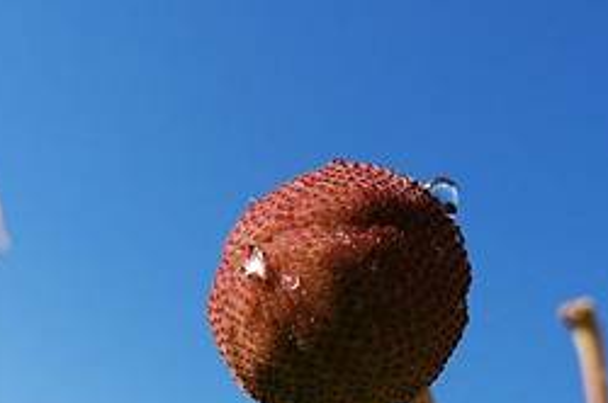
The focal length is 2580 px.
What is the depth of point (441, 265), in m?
0.12
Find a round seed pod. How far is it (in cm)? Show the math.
Location: (341, 294)
Opposite edges: (256, 399), (426, 188)
Span in pixels = sqrt((426 - 256)**2 + (399 - 188)**2) = 271 px
True span ~ 1.3 cm
Depth = focal length * true span / span in pixels = 2580 * 1.3 / 271 = 12.4 cm
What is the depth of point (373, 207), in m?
0.12
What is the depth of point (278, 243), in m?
0.12
